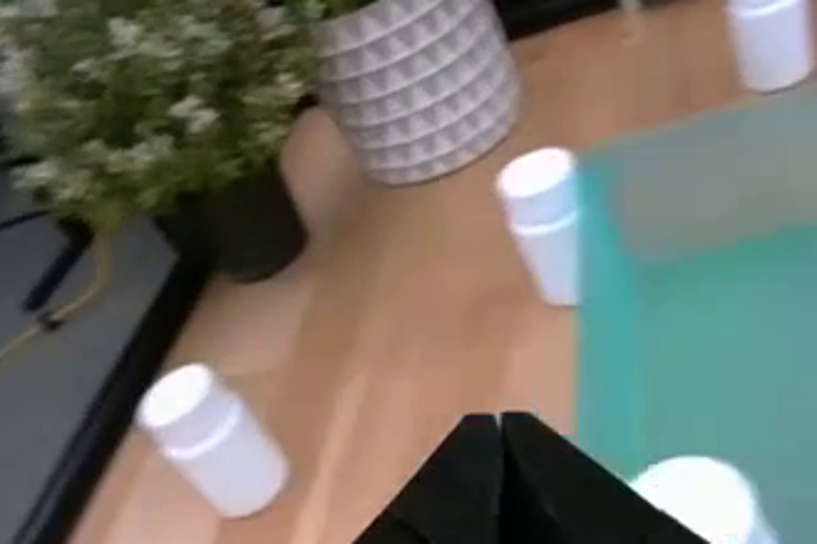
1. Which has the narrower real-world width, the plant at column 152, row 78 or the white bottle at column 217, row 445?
The white bottle.
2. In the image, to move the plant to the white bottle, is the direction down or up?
Down.
